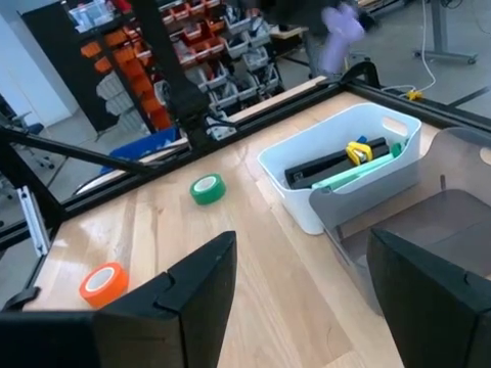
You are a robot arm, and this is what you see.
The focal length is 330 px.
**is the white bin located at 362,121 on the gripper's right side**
Yes.

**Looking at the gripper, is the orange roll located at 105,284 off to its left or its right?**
Left.

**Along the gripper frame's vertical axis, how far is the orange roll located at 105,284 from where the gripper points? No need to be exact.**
Down 23 cm.

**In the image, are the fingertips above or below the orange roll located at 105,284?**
Above.

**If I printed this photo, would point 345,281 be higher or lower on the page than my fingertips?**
Lower.

